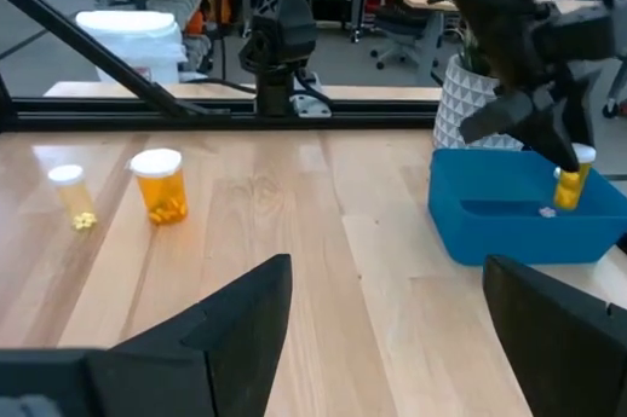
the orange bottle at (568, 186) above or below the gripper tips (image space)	above
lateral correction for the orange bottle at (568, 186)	0.21 m to the right
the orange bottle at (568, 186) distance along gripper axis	0.27 m
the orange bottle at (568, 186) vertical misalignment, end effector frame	0.07 m down
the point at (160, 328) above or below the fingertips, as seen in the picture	below
